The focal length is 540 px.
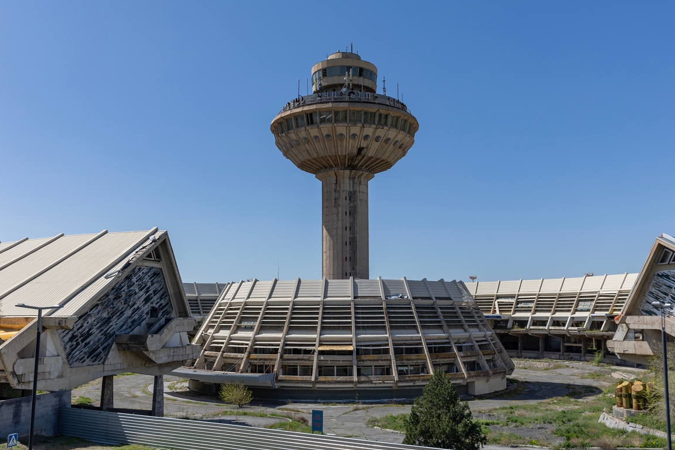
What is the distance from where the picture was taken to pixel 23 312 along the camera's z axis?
3084 cm

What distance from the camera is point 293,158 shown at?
7021cm

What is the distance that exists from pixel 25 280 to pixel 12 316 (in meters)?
5.05

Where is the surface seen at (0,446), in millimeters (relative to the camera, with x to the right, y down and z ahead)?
(-16111, 10560, 25946)

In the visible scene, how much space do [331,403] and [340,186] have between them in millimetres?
29895

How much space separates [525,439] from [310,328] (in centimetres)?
2350

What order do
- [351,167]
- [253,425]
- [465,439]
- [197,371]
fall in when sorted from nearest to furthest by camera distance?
[465,439], [253,425], [197,371], [351,167]

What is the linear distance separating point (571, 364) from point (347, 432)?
5335 cm

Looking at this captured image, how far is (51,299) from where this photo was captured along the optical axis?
3184 centimetres

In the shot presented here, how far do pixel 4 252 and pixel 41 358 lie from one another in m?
18.8

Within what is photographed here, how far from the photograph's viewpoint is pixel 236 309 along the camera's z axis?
184ft

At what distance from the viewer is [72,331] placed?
31036 millimetres

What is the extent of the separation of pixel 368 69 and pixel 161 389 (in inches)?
1914

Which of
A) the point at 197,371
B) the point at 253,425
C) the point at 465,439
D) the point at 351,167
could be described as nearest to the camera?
the point at 465,439

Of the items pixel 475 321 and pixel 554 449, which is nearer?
pixel 554 449

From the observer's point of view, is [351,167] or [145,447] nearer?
[145,447]

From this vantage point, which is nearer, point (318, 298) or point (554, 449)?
point (554, 449)

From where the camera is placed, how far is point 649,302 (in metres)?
40.5

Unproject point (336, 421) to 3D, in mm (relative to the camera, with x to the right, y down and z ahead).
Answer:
(-41, 14086, 38848)

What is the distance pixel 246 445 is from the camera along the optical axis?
88.2 ft

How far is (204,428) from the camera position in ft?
91.6

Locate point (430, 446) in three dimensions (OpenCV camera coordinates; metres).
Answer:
(4.36, 10.43, 25.41)

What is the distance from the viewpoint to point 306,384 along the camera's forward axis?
4672cm
